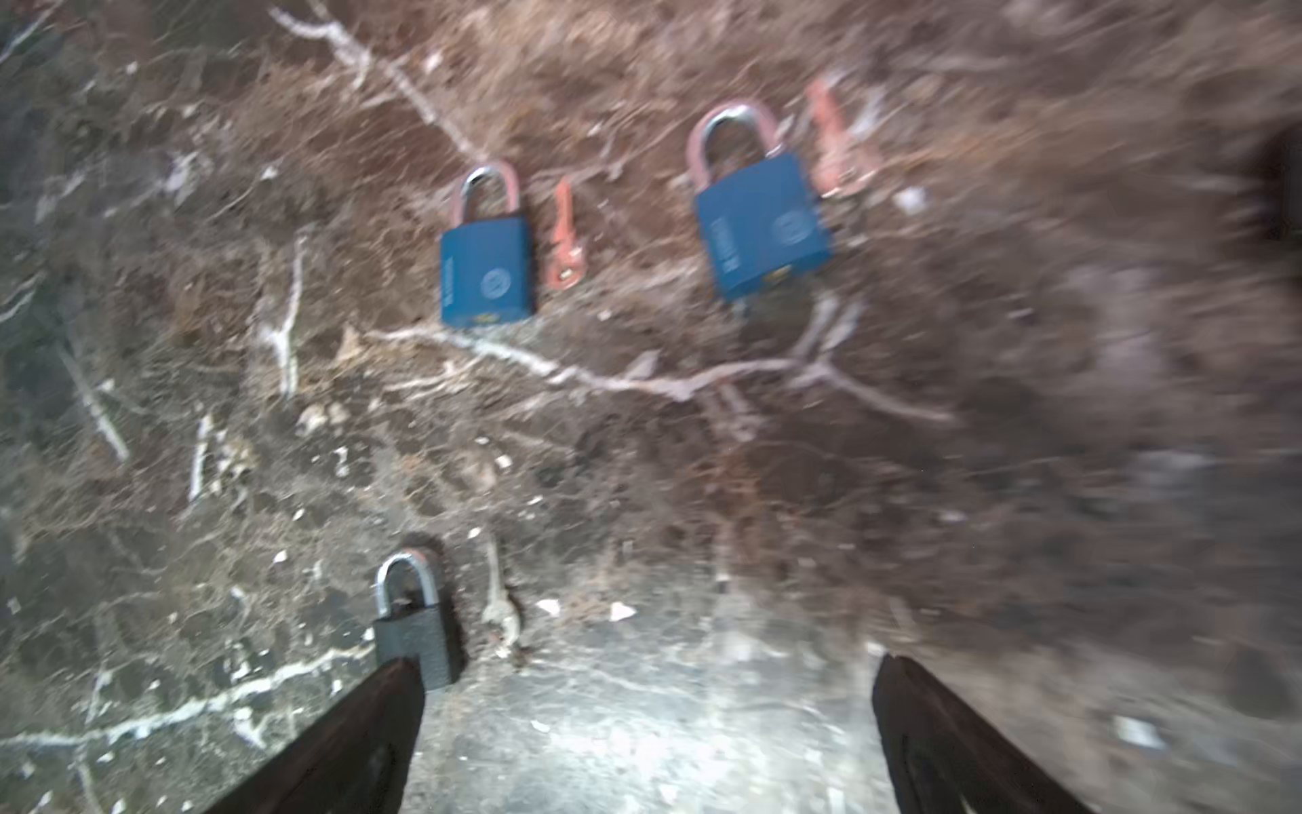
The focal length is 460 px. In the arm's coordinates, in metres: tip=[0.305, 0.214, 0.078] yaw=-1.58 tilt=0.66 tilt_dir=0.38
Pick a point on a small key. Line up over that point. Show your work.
Small key: pixel (499, 612)
Where the gripper would land: (696, 605)
Offset right in the image: about -0.076 m
Offset up in the image: about -0.007 m
Image right, in the arm's axes = (cos(yaw), sin(yaw)) = (cos(-1.58), sin(-1.58)) = (-0.009, -1.000)
Image up, in the arm's axes = (-sin(yaw), cos(yaw)) = (1.000, -0.009)
Move = offset right * image right + offset up * image up = -0.076 * (-0.009, -1.000) + (-0.007) * (1.000, -0.009) = (-0.006, 0.076) m
Target = tip + move = (0.305, 0.214) + (-0.006, 0.076) = (0.299, 0.290) m
Distance to move = sqrt((-0.006)^2 + 0.076^2) = 0.076 m
Lined up before the move (within 0.02 m)? 0.076 >= 0.02, so no
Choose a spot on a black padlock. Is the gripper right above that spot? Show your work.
Black padlock: pixel (413, 631)
Where the gripper would land: (696, 605)
Offset right in the image: about -0.105 m
Offset up in the image: about -0.012 m
Image right, in the arm's axes = (cos(yaw), sin(yaw)) = (cos(-1.58), sin(-1.58)) = (-0.009, -1.000)
Image up, in the arm's axes = (-sin(yaw), cos(yaw)) = (1.000, -0.009)
Move = offset right * image right + offset up * image up = -0.105 * (-0.009, -1.000) + (-0.012) * (1.000, -0.009) = (-0.011, 0.105) m
Target = tip + move = (0.305, 0.214) + (-0.011, 0.105) = (0.294, 0.319) m
Distance to move = sqrt((-0.011)^2 + 0.105^2) = 0.106 m
Lined up (within 0.02 m)? 0.106 >= 0.02, so no
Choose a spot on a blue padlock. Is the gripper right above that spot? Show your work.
Blue padlock: pixel (766, 239)
Where the gripper would land: (696, 605)
Offset right in the image: about 0.029 m
Offset up in the image: about 0.111 m
Image right, in the arm's axes = (cos(yaw), sin(yaw)) = (cos(-1.58), sin(-1.58)) = (-0.009, -1.000)
Image up, in the arm's axes = (-sin(yaw), cos(yaw)) = (1.000, -0.009)
Move = offset right * image right + offset up * image up = 0.029 * (-0.009, -1.000) + 0.111 * (1.000, -0.009) = (0.111, -0.030) m
Target = tip + move = (0.305, 0.214) + (0.111, -0.030) = (0.416, 0.184) m
Distance to move = sqrt(0.111^2 + (-0.030)^2) = 0.115 m
Lined up (within 0.02 m)? 0.115 >= 0.02, so no
